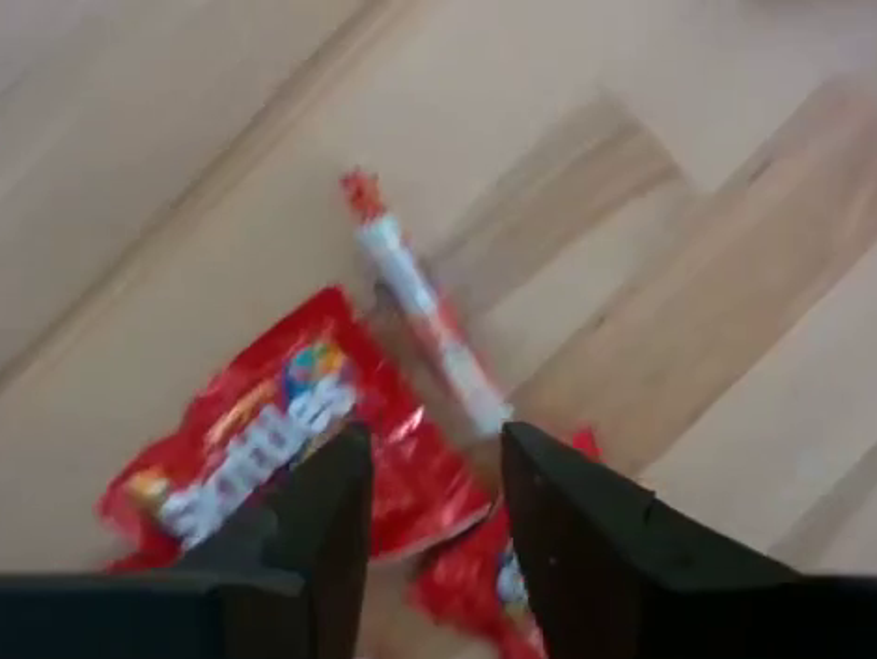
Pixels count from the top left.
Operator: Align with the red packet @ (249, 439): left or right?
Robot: left
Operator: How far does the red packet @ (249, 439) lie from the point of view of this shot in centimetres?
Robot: around 15 cm
